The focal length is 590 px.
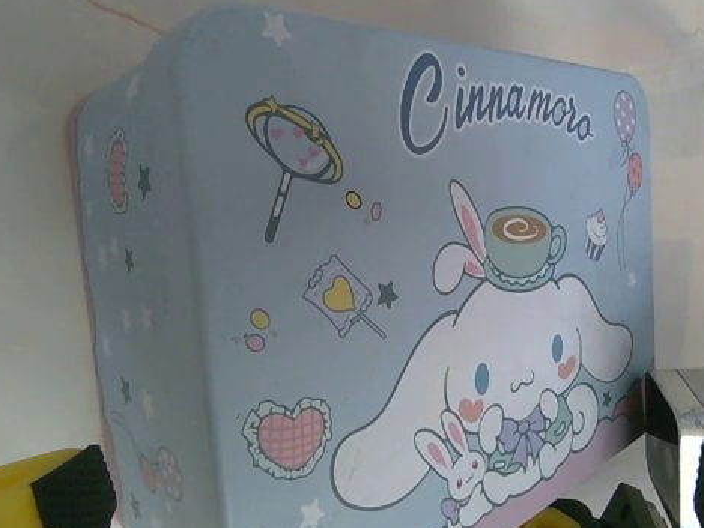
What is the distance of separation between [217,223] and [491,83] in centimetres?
8.0

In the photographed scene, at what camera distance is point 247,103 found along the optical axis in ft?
0.342

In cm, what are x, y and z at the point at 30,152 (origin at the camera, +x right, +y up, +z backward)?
(-8.0, 2.8, -15.2)

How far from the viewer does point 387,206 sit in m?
0.124

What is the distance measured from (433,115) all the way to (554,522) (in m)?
0.157

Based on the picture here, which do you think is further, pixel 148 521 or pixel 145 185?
pixel 148 521

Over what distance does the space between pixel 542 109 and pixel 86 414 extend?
14.7 cm

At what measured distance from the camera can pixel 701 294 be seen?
0.425 meters

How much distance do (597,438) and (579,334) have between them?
0.118ft

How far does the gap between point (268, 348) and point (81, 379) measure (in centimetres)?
7.8

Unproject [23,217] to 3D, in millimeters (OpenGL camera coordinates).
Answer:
(-81, 12, -151)

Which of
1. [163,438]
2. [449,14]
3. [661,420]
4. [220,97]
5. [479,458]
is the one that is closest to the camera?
[220,97]

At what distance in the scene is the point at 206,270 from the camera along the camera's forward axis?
10.1cm

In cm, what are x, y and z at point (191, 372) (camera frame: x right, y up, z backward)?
(-2.8, -1.9, -10.6)

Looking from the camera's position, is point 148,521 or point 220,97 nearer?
point 220,97

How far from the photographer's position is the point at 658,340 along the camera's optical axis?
0.378 meters

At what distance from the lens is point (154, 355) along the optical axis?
12.2 centimetres

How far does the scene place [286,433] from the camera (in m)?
0.111

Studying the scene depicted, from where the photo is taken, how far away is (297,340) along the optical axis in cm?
11.2

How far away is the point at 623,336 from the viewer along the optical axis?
190 millimetres

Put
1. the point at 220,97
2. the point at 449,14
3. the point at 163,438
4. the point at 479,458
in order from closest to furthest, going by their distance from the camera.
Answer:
the point at 220,97 < the point at 163,438 < the point at 479,458 < the point at 449,14

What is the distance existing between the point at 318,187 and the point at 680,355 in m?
0.382

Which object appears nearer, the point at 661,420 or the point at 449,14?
the point at 661,420
